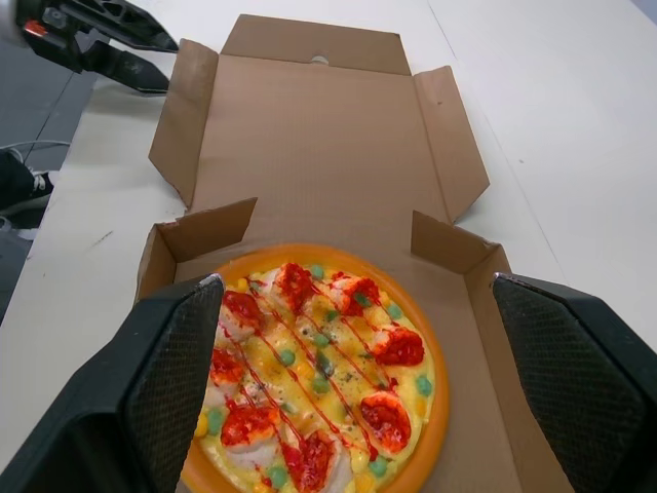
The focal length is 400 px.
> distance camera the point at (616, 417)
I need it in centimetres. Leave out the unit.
6.1
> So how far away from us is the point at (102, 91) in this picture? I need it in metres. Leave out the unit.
0.359
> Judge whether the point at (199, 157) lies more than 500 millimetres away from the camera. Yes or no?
no
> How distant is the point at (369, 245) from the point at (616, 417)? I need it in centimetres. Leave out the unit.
24.7
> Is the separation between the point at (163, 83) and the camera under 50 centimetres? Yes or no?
yes
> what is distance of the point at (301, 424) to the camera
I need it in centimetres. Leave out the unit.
21.1
